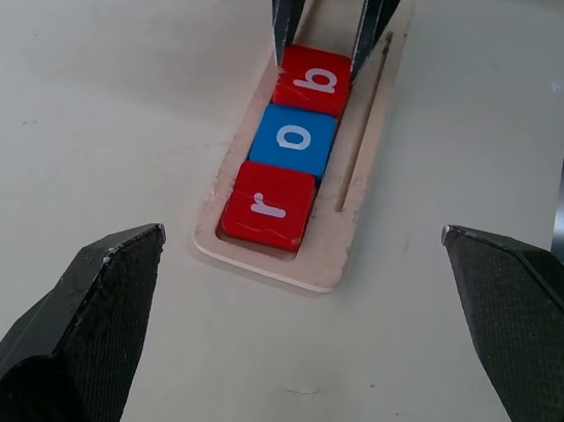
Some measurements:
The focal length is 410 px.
Along the viewing direction, how far away is the point at (19, 199)? No need to be exact. around 16 cm
When you look at this picture and think about how far things are from the camera, which would you say is nearer, the point at (262, 84) or the point at (9, 333)? the point at (9, 333)
Estimate depth: the point at (210, 11). No need to be exact. around 21 cm
Estimate the distance from the camera to the point at (110, 211). No need to be exact. around 16 cm
Could you work out the distance between the point at (483, 320) and the point at (262, 84)? No need to be exact. around 14 cm
From this vantage point, how far off is the point at (303, 113)? No need to be exact. around 17 cm
